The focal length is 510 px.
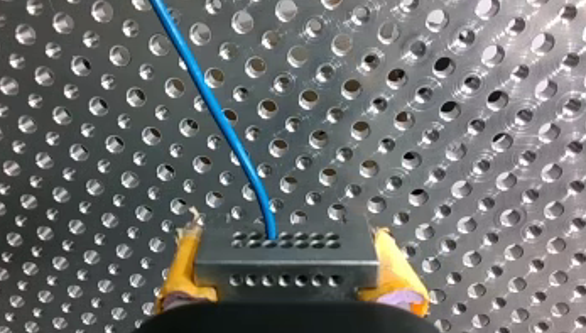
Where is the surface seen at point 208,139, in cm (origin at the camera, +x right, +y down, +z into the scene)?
(-4.1, -1.3, 24.8)

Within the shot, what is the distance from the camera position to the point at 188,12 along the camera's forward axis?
0.225m

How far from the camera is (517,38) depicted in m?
0.218

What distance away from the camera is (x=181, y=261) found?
4.61 inches

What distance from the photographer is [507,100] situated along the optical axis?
0.230 metres

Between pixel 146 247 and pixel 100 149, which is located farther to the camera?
pixel 146 247

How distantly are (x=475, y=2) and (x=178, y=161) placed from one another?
0.153 metres

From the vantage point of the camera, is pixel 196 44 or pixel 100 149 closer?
pixel 196 44

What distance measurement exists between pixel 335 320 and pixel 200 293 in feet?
0.126

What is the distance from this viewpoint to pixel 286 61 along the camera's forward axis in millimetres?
229

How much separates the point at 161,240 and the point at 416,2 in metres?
0.176

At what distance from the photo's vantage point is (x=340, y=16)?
0.220 m

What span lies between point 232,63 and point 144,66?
42 millimetres

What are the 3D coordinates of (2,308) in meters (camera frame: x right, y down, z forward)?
(-0.177, 0.086, 0.303)

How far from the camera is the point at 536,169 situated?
24.1 centimetres

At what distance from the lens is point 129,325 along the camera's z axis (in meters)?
0.300

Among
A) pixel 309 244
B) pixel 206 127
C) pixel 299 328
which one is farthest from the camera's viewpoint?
pixel 206 127
